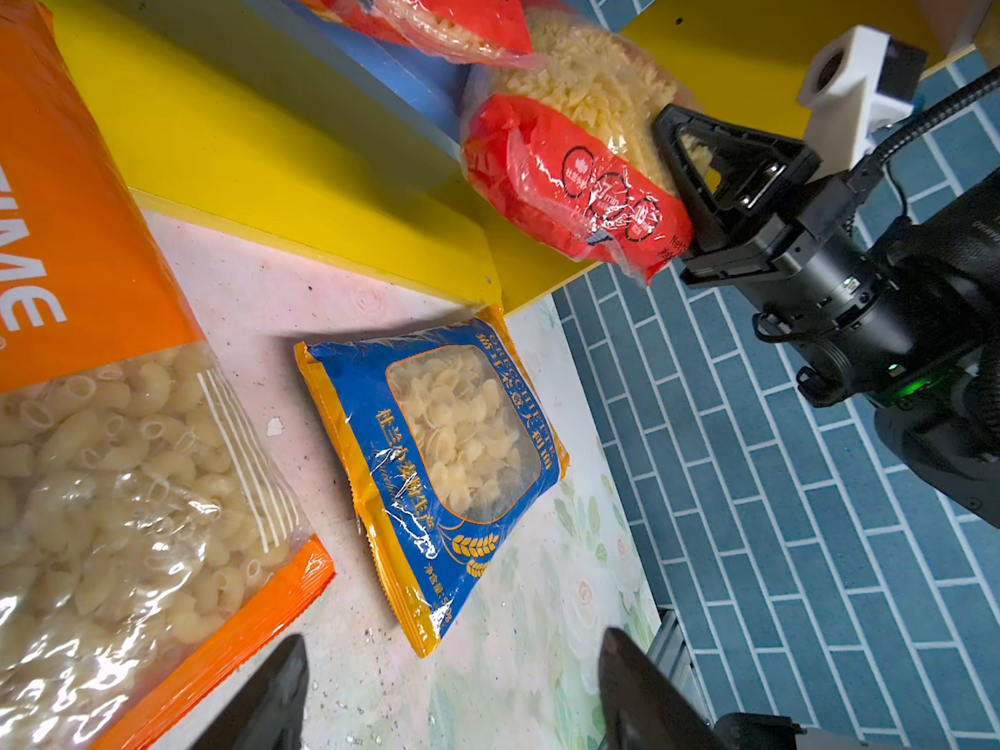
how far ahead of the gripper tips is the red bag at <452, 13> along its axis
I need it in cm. 17.5
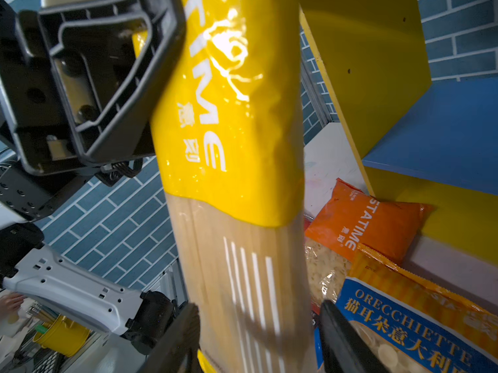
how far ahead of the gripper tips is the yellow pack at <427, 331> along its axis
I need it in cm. 8.6
